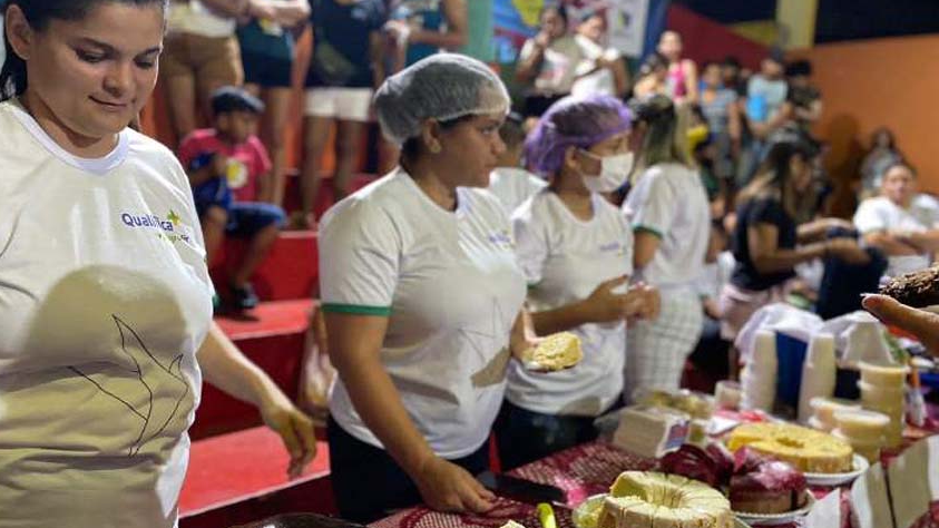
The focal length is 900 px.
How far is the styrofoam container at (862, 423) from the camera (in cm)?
220.1
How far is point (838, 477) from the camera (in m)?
1.916
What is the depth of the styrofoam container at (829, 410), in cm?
234.0
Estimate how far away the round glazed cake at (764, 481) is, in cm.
172.1
